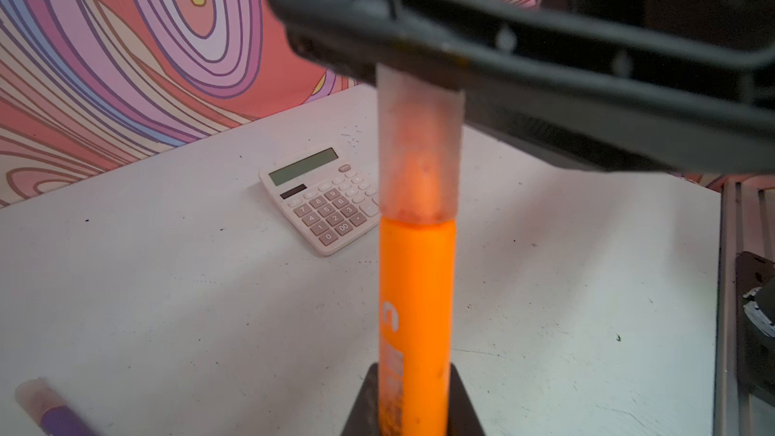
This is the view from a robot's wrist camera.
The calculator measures 11.4 centimetres across.
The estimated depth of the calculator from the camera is 40.6 centimetres.
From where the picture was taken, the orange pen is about 6.0 centimetres away.
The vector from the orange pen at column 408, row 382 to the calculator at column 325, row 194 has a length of 36.5 centimetres.
